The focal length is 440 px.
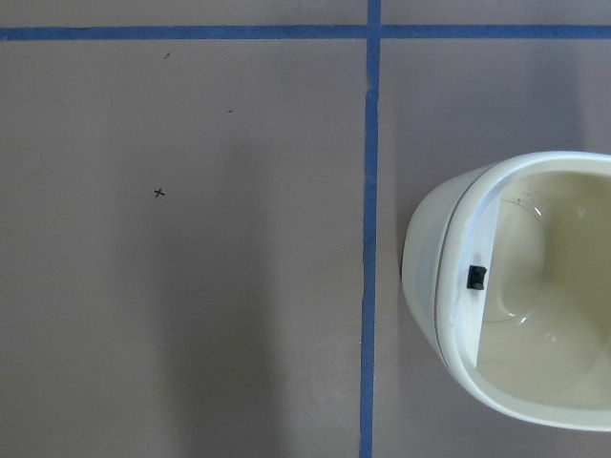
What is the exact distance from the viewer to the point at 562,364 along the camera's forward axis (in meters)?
0.303

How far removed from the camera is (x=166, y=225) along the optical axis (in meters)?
0.353

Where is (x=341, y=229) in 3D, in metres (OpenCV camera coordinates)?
(0.027, 0.002, 0.350)

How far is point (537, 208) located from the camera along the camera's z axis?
1.115 ft

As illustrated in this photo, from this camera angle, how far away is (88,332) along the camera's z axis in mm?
360

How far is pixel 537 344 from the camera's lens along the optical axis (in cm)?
33.1

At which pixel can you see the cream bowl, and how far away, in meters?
[520, 297], 0.347 meters

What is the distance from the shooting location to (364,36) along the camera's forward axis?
34.2 cm

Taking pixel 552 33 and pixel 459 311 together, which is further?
pixel 552 33

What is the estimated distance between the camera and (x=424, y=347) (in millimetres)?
354

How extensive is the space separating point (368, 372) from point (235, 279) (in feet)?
0.432

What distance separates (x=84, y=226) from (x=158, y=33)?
16.4 centimetres

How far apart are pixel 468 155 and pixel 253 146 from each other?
16.8cm

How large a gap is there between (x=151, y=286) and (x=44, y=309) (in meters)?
0.091

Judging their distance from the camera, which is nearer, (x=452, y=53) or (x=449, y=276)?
(x=449, y=276)

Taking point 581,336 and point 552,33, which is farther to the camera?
point 552,33

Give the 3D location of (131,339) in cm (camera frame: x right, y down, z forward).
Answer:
(-14.3, 9.1, 35.9)

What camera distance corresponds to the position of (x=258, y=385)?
0.359 m
